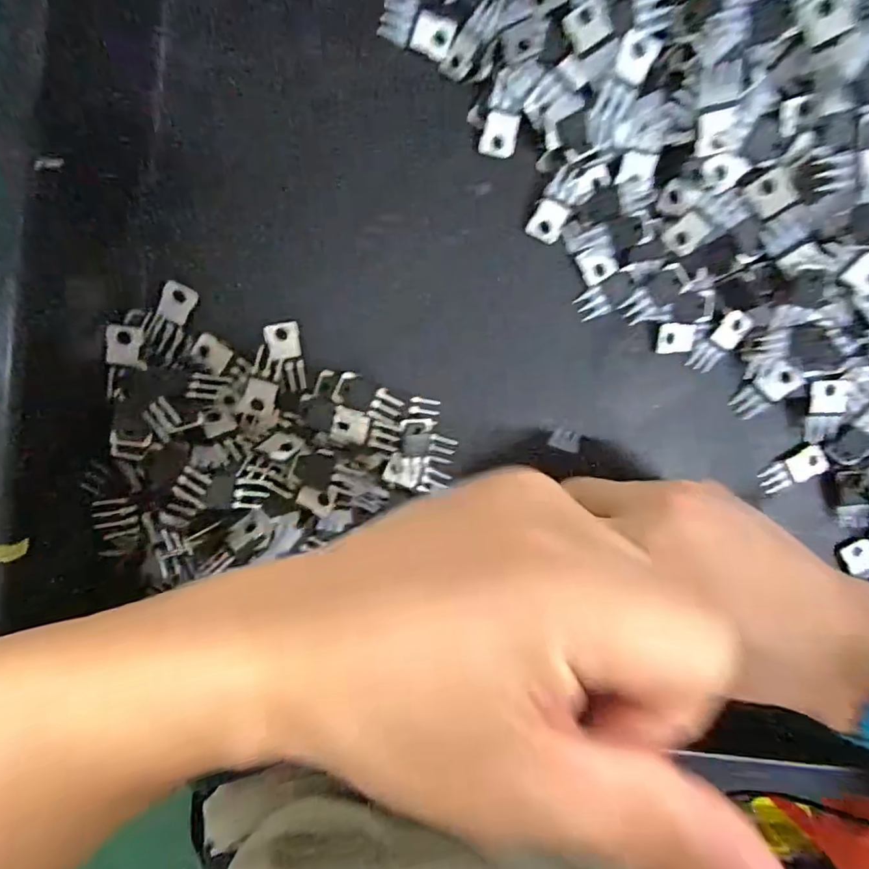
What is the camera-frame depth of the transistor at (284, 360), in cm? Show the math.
Edge pixels: (283, 321), (293, 391)
Real size across the line of sight: about 3.5 cm
Size in pixels = sqrt((293 - 283)^2 + (391 - 321)^2) = 71 px
Focal length: about 520 px
Depth = focal length * real size / size in pixels = 520 * 3.5 / 71 = 25.6 cm
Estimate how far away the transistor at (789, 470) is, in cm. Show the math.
Edge pixels: (758, 484), (824, 453)
Real size across the line of sight: about 4.1 cm
Size in pixels = sqrt((824 - 758)^2 + (484 - 453)^2) = 73 px
Depth = focal length * real size / size in pixels = 520 * 4.1 / 73 = 29.2 cm
